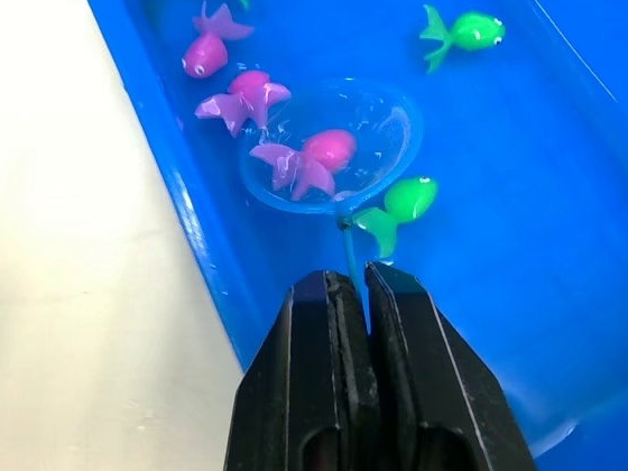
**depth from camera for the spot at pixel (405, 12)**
8.4 inches

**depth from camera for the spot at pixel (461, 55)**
8.1 inches

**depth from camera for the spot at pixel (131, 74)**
7.0 inches

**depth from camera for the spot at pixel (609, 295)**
6.7 inches

